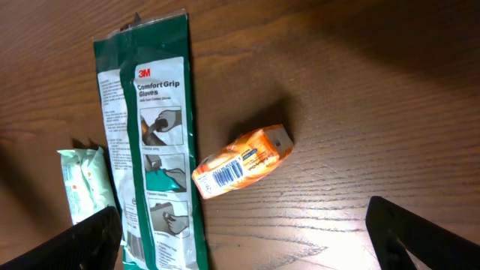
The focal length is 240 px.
the long dark green pouch @ (142, 52) depth value (mm) ... 252
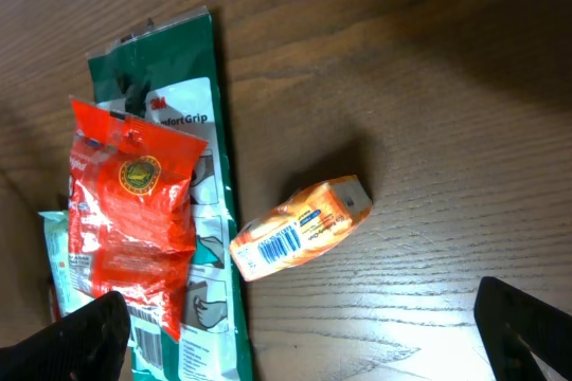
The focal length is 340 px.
the long dark green pouch @ (154, 73) depth value (mm) ... 254
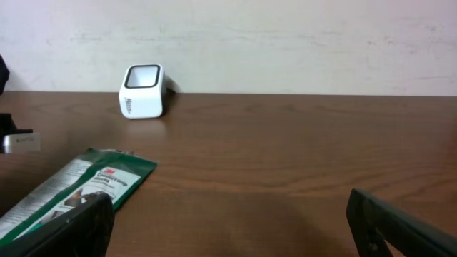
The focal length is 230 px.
the packet @ (108, 171) depth value (mm) ... 333
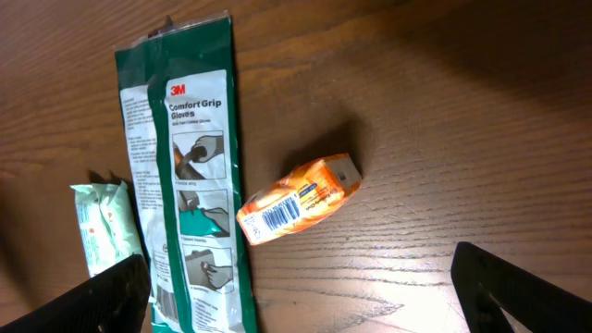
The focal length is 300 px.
the small orange packet @ (305, 197) depth value (mm) ... 172
